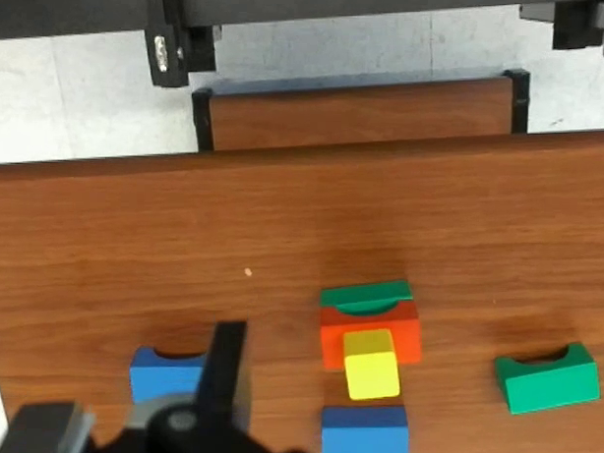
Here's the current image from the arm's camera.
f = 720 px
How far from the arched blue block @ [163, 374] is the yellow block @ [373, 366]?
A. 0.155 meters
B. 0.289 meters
A. 0.155 meters

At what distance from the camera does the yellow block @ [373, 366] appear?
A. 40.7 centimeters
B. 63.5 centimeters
A. 40.7 centimeters

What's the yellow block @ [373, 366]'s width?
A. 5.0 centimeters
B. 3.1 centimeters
B. 3.1 centimeters

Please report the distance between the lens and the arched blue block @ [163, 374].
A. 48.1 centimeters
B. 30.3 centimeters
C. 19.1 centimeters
A. 48.1 centimeters

